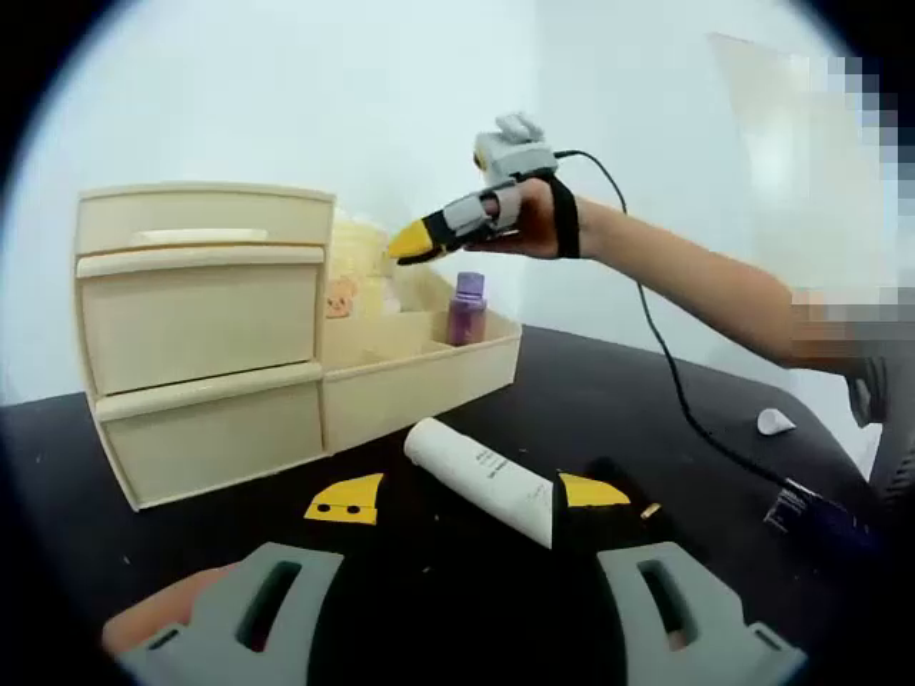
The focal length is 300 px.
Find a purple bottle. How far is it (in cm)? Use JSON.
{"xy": [468, 306], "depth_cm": 28.7}
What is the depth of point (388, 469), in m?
0.160
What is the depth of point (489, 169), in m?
0.246
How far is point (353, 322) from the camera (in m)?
0.230
